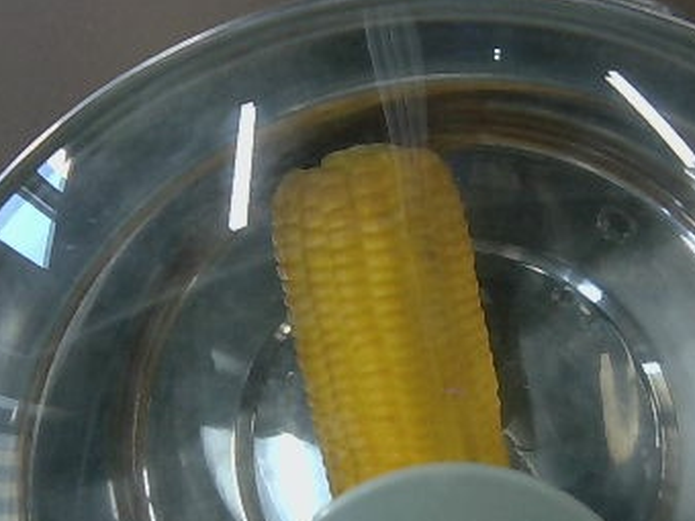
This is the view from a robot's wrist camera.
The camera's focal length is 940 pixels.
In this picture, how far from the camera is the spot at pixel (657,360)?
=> Roughly 27.5 cm from the viewpoint.
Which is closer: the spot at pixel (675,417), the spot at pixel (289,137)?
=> The closer one is the spot at pixel (289,137).
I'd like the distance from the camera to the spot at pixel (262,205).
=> About 24.1 cm from the camera.
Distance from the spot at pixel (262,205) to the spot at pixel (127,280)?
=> Roughly 3.9 cm in a straight line.
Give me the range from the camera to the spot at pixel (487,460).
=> The depth is 24.0 cm.
